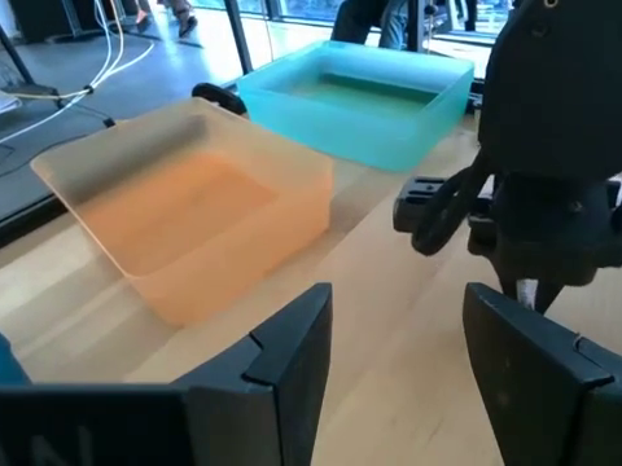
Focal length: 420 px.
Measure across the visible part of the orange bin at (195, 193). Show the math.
Physical size ≈ 19.2 cm
Opposite edges: (109, 255), (259, 127)
Size in pixels = √((259 - 109)² + (255 - 127)²) = 197 px
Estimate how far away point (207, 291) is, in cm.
32.2
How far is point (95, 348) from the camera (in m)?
0.320
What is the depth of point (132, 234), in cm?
41.7
